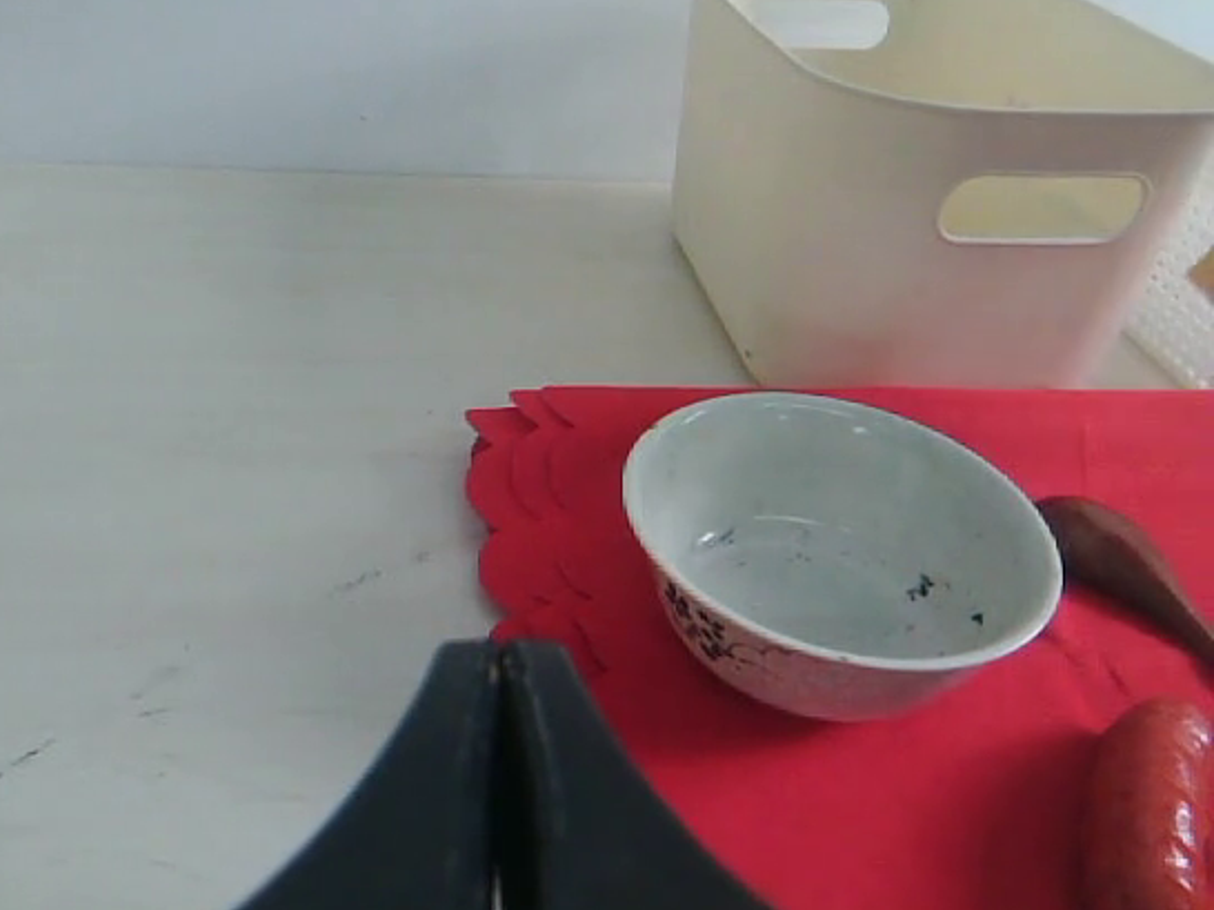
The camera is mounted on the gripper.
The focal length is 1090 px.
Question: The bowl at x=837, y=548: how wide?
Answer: ~0.11 meters

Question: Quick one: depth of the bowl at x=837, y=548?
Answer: ~0.37 meters

